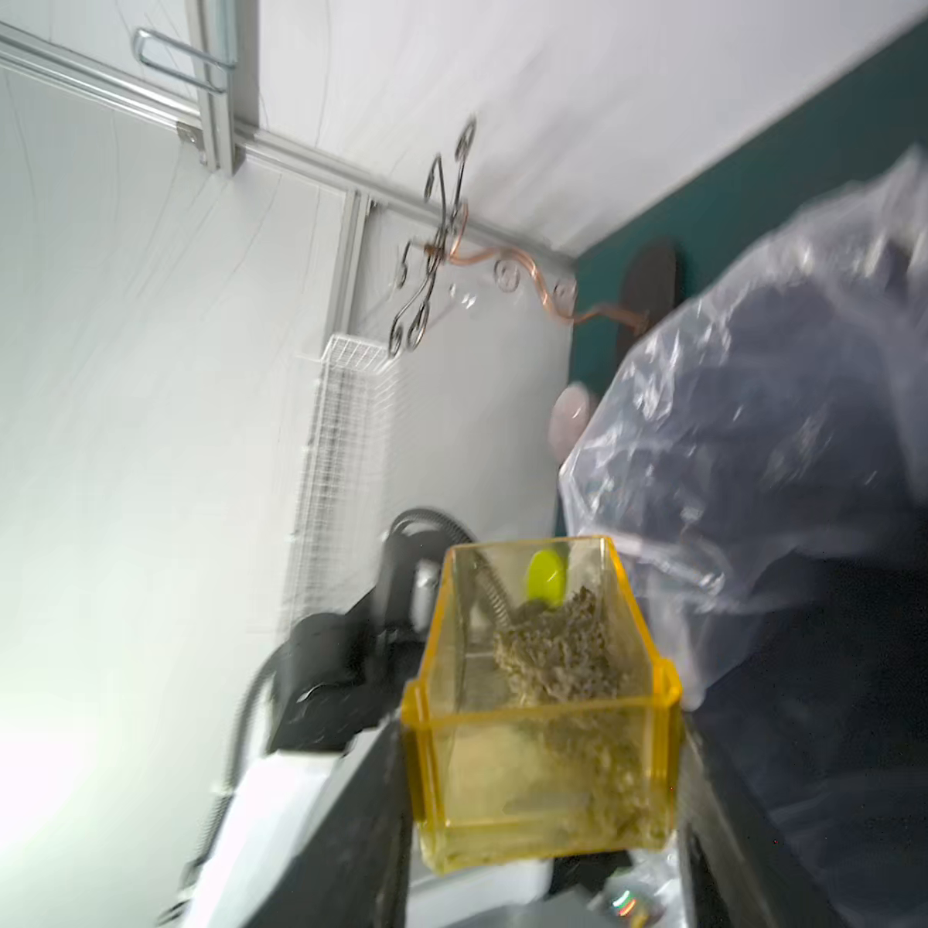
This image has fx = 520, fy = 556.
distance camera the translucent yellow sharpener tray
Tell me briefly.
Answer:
Depth: 87 mm.
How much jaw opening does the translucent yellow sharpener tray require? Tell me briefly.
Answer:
roughly 47 mm
